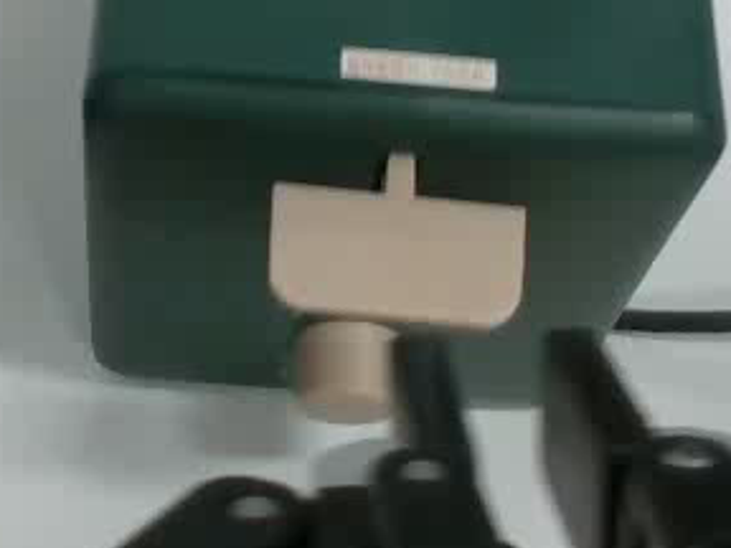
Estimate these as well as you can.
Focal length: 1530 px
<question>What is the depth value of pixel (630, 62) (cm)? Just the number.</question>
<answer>31.3</answer>
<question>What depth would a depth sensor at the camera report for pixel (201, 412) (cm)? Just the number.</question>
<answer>45.1</answer>
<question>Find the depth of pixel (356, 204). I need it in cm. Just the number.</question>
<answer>32.3</answer>
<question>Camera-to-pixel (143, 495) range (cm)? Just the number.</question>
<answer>43.7</answer>
